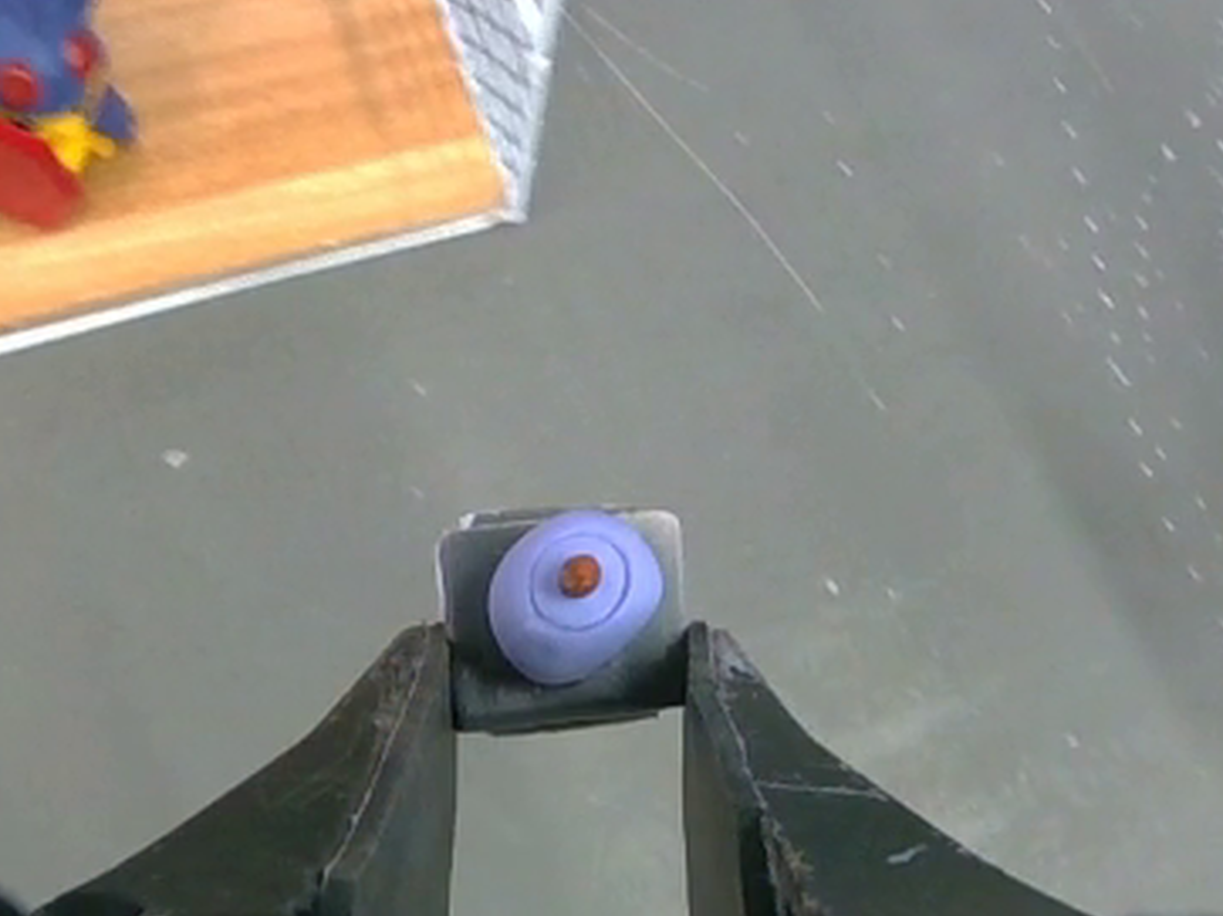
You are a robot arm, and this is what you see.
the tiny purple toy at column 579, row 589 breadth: 1.8 cm
